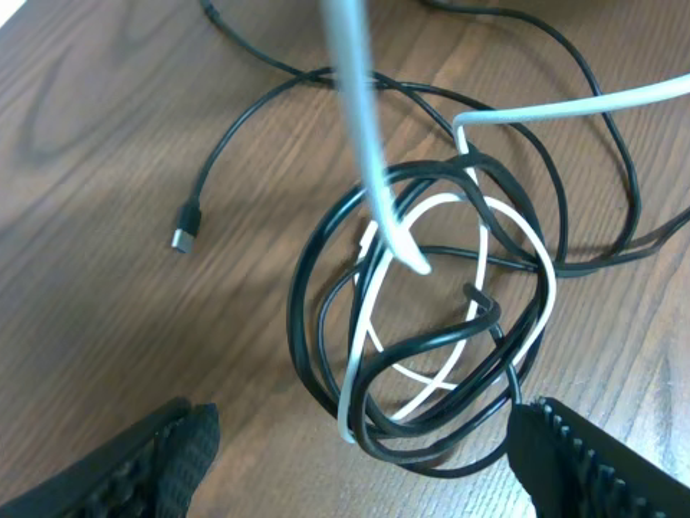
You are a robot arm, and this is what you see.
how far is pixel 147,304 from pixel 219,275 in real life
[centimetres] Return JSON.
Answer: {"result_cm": 4.7}
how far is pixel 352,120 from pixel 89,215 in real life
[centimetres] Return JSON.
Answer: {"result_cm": 18.7}
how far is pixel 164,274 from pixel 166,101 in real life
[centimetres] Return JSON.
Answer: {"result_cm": 13.3}
